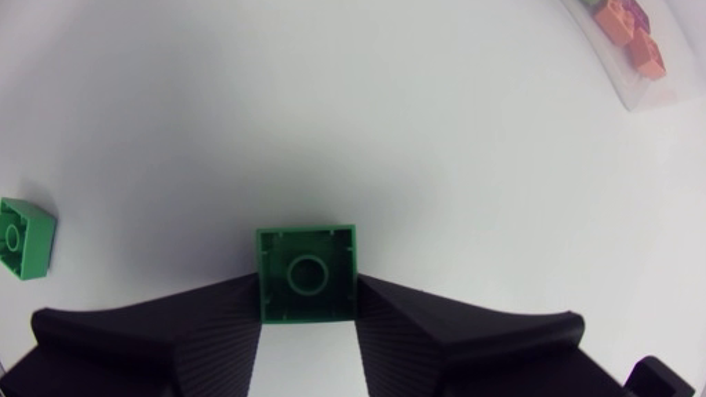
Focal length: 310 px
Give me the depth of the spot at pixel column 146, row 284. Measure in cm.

11 cm

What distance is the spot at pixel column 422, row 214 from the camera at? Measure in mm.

125 mm

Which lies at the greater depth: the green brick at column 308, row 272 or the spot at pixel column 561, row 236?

The spot at pixel column 561, row 236

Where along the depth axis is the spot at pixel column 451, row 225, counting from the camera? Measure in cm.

13 cm

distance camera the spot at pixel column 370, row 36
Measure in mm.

129 mm

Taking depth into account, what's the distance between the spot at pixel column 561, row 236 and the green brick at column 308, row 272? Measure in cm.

13 cm

